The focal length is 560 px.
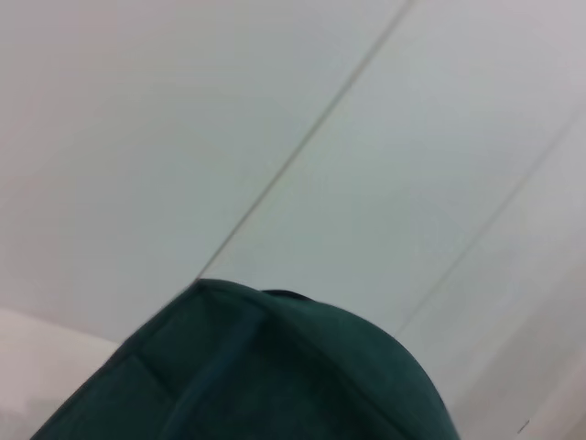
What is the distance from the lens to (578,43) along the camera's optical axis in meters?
0.680

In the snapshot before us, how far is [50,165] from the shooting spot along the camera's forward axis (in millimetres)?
437

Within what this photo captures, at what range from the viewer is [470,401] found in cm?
107.1

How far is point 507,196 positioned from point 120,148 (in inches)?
21.29

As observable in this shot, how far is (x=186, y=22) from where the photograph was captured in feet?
1.425

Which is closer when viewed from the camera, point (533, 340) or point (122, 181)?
point (122, 181)

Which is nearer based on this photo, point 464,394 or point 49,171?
point 49,171

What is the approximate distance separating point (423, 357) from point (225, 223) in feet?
1.607

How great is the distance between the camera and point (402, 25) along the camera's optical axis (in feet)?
1.770

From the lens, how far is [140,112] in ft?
1.476

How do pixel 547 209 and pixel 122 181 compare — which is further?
pixel 547 209

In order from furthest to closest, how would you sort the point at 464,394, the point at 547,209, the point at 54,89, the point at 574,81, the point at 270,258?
the point at 464,394
the point at 547,209
the point at 574,81
the point at 270,258
the point at 54,89

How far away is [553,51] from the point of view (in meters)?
0.666

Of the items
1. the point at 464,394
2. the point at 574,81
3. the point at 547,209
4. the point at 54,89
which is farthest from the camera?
the point at 464,394

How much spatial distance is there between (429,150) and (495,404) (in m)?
0.721

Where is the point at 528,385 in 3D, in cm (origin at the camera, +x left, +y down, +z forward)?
(-50.4, 34.0, 117.6)

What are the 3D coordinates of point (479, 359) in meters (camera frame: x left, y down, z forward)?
(-0.341, 0.244, 0.999)

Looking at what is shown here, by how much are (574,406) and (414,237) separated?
0.995m

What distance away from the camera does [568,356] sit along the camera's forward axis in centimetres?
120.6

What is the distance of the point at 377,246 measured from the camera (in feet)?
2.255

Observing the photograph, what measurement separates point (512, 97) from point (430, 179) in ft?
0.446

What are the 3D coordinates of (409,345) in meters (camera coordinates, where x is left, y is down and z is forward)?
(-0.186, 0.186, 0.849)

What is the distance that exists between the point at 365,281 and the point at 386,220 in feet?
0.299
